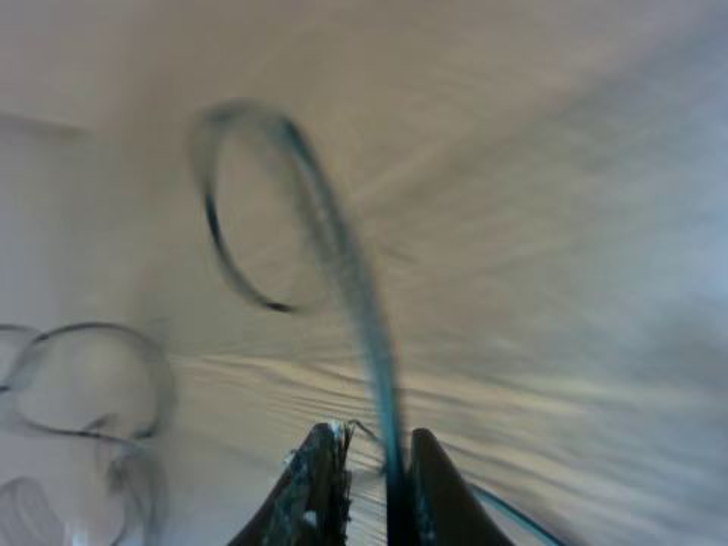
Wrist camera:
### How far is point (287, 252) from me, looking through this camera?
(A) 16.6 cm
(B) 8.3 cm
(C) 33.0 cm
(C)

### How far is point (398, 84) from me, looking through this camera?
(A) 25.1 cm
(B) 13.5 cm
(A)

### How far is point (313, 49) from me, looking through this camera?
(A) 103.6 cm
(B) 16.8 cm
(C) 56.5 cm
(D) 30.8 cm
(D)

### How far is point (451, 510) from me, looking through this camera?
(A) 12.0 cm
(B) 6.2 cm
(B)

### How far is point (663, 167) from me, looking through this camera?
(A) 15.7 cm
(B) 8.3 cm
(A)

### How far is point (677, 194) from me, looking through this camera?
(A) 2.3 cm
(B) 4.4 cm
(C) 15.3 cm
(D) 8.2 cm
(C)

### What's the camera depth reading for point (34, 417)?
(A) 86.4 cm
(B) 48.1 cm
(A)

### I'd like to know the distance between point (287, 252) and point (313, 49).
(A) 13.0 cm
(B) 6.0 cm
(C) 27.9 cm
(A)

